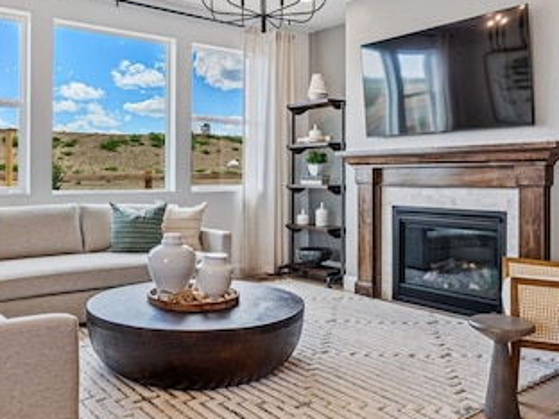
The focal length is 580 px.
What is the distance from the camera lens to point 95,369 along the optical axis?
294 cm

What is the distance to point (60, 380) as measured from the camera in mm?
1726

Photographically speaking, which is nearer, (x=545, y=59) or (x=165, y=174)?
(x=545, y=59)

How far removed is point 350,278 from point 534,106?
2094 mm

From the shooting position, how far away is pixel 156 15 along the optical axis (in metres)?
5.13

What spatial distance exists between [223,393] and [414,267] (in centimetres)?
248

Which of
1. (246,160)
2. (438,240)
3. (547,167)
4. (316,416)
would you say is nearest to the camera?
(316,416)

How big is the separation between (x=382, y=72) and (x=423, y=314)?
6.48ft

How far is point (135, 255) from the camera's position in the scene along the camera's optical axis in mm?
4288

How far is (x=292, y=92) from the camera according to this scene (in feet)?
19.9

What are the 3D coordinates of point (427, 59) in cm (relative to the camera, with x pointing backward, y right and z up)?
(-449, 112, 115)

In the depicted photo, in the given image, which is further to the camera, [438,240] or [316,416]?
[438,240]

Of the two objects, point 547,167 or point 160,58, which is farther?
point 160,58

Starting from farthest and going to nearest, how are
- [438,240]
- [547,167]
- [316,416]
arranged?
[438,240], [547,167], [316,416]

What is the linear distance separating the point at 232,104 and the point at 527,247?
316cm

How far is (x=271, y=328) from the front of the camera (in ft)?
8.75

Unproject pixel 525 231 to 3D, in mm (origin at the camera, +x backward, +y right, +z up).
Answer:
(-3931, 1607, -143)

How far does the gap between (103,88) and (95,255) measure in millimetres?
1583

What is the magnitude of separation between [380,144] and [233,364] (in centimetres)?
289

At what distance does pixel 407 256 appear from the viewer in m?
4.77

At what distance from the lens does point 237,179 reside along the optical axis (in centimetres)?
595

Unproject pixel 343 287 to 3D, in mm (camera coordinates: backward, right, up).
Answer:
(-5303, 563, -701)

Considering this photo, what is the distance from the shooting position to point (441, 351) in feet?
11.2
